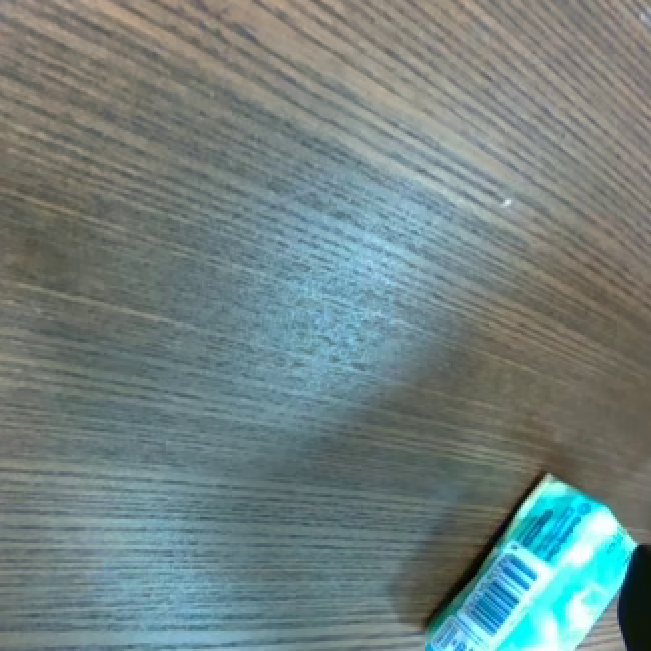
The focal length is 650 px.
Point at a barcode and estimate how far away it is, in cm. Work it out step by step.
Pixel: (493, 601)
Opposite edges: (477, 623), (523, 563)
Apparent span = √((523 − 477)² + (623 − 563)²) = 76 px
Physical span ≈ 2.5 cm
Distance from the camera = focal length × physical span ÷ apparent span = 650 × 2.5 ÷ 76 = 21.4 cm
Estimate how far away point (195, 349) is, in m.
0.137
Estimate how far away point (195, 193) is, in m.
0.124
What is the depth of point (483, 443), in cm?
20.4
